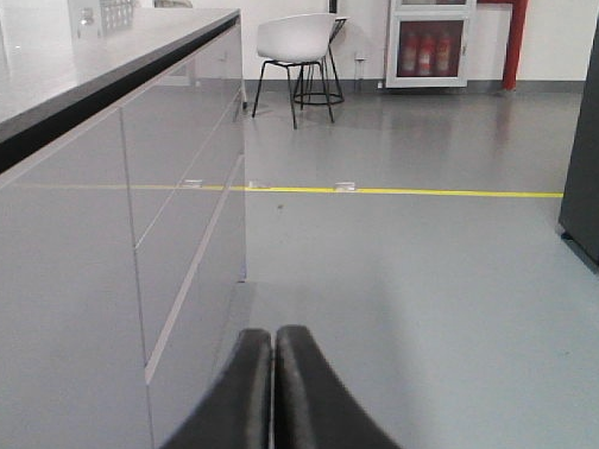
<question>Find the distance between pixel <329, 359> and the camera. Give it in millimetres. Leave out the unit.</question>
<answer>1715</answer>
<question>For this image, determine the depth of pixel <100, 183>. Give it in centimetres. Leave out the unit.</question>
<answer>65.2</answer>
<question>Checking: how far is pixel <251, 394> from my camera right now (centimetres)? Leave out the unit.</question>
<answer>8.8</answer>
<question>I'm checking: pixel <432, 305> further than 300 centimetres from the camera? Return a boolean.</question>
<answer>false</answer>
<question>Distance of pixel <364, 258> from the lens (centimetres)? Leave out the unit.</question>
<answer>234.6</answer>
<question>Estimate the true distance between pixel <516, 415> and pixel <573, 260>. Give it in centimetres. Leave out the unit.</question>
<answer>102.4</answer>
